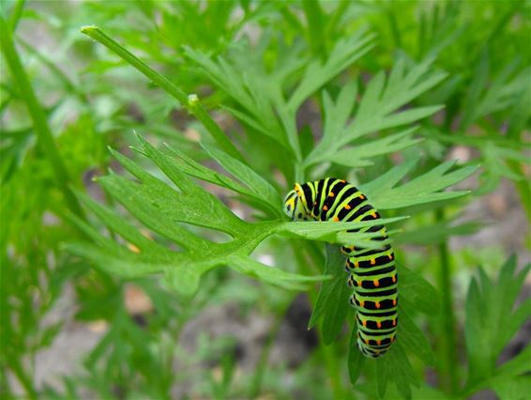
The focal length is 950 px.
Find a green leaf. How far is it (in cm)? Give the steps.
Pixel: (169, 225)
Endpoints: (79, 197), (321, 278)
Span in the image = √((321 − 79)² + (278 − 197)²) = 255 px
Physical span ≈ 4.3 cm
Depth = focal length × physical span ÷ span in the image = 950 × 4.3 ÷ 255 = 16.0 cm
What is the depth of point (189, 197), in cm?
16.6
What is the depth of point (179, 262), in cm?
15.9
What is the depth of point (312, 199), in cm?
18.6
